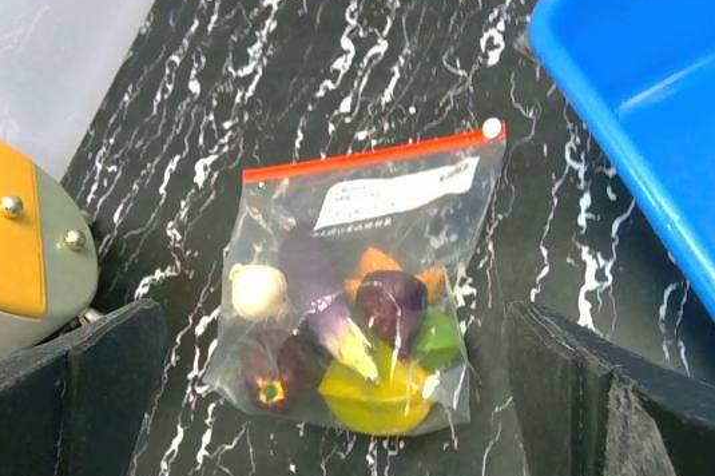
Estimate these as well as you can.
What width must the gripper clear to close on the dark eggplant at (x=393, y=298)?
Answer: 4.8cm
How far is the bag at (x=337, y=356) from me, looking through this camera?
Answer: 40.2cm
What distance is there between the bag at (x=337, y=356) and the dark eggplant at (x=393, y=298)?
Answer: 5.8cm
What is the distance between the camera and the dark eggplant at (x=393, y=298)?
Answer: 38.7cm
